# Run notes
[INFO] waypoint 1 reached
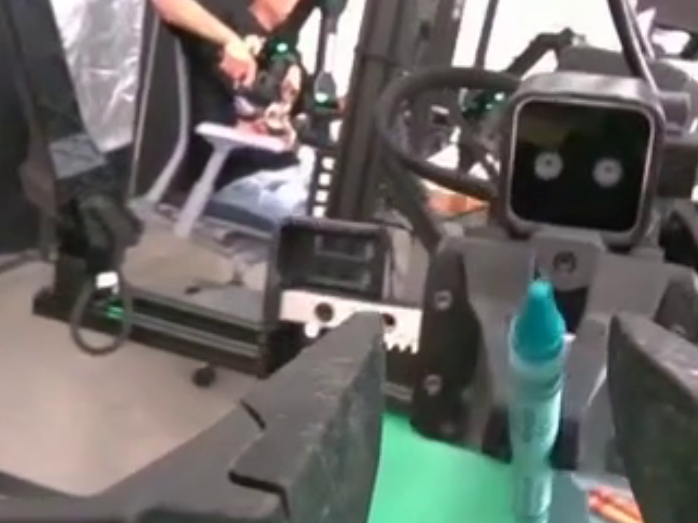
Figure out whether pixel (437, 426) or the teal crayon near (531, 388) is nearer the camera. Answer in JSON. {"result": "teal crayon near (531, 388)"}
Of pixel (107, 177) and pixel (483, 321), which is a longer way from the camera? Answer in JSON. {"result": "pixel (107, 177)"}
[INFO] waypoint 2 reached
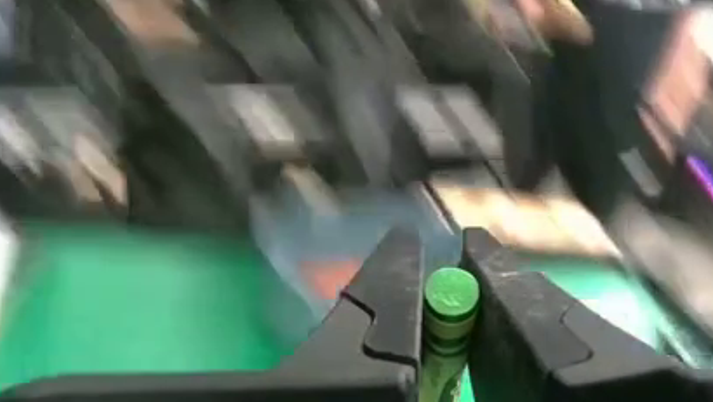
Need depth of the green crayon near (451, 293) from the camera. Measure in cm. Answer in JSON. {"result_cm": 8.7}
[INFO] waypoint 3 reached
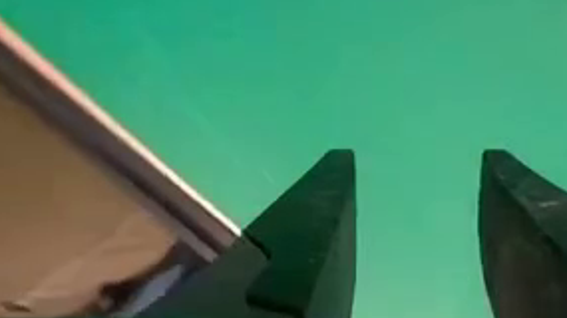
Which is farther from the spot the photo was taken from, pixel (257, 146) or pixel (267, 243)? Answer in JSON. {"result": "pixel (257, 146)"}
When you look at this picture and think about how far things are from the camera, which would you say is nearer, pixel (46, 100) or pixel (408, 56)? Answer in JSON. {"result": "pixel (408, 56)"}
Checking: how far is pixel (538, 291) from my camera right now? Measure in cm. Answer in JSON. {"result_cm": 7.9}
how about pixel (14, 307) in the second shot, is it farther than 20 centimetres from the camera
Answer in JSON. {"result": true}
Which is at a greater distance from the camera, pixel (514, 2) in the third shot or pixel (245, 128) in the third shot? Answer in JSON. {"result": "pixel (245, 128) in the third shot"}
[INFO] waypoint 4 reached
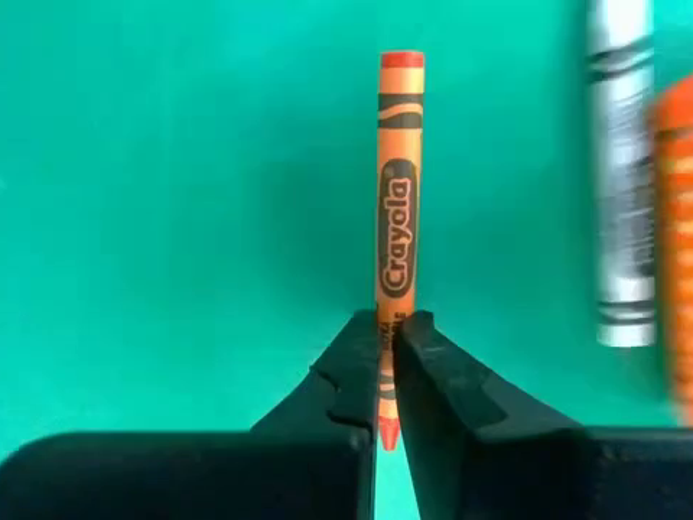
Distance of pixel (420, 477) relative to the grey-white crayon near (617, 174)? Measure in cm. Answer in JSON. {"result_cm": 8.0}
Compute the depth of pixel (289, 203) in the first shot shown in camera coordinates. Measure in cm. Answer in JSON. {"result_cm": 239.2}
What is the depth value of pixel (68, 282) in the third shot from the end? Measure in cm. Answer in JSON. {"result_cm": 51.1}
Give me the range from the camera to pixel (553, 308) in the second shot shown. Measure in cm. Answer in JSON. {"result_cm": 7.2}
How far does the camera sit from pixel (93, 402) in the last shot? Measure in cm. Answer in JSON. {"result_cm": 12.1}
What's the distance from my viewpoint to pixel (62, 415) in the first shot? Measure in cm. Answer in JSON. {"result_cm": 207.9}
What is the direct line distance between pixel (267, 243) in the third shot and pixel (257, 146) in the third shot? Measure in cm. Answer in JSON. {"result_cm": 12.9}
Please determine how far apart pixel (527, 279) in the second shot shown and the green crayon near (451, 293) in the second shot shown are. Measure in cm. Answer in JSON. {"result_cm": 1.2}
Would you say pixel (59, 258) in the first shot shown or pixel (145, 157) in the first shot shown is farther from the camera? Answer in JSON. {"result": "pixel (145, 157) in the first shot shown"}
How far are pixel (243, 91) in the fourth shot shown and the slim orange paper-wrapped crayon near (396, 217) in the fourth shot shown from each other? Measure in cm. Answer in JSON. {"result_cm": 4.6}
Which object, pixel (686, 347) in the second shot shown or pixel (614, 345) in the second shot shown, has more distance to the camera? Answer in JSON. {"result": "pixel (686, 347) in the second shot shown"}
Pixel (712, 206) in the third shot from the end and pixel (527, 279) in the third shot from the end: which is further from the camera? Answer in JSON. {"result": "pixel (712, 206) in the third shot from the end"}
